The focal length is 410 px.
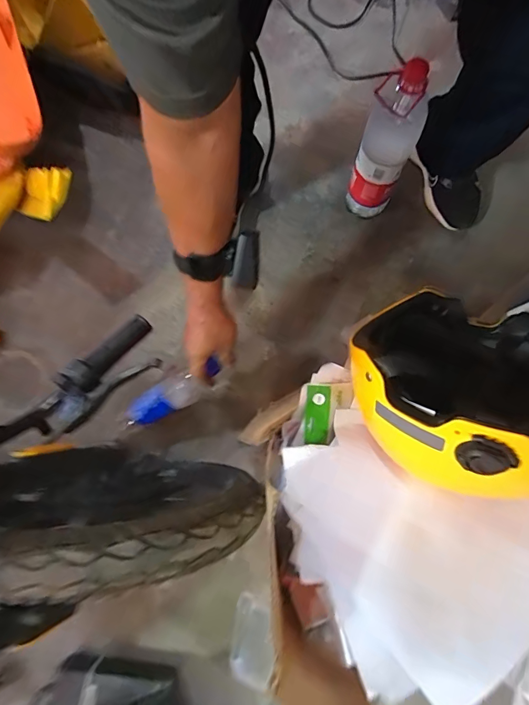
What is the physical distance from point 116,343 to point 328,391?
335mm

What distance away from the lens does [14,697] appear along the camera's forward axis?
2.083 ft

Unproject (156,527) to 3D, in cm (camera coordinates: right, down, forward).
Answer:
(-10.2, 16.7, 39.1)

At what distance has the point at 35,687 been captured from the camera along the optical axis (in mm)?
644

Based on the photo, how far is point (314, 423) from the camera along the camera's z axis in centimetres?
51.8

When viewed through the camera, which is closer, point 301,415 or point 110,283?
point 301,415

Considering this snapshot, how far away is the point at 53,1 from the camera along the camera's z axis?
75.2 cm

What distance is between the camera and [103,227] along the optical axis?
0.831 m

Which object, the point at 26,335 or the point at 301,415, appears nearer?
the point at 301,415

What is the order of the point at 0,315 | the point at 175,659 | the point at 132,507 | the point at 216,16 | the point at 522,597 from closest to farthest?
the point at 216,16, the point at 522,597, the point at 132,507, the point at 175,659, the point at 0,315

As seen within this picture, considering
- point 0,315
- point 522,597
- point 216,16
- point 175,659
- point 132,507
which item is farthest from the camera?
point 0,315

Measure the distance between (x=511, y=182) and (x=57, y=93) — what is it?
0.909 m

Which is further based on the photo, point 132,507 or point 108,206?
point 108,206

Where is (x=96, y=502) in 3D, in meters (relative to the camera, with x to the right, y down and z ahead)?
(-0.198, 0.177, 0.483)

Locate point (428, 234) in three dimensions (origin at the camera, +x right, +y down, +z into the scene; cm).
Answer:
(33.0, -23.7, 82.5)

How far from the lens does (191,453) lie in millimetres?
740

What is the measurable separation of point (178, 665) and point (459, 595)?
0.512 metres

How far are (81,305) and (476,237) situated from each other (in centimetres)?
79.4

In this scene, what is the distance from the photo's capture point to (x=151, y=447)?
2.523 ft

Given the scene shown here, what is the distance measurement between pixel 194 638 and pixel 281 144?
0.948 meters

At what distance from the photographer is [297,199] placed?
0.863 m

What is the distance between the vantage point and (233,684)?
65.7 cm

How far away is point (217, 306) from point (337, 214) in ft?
1.426
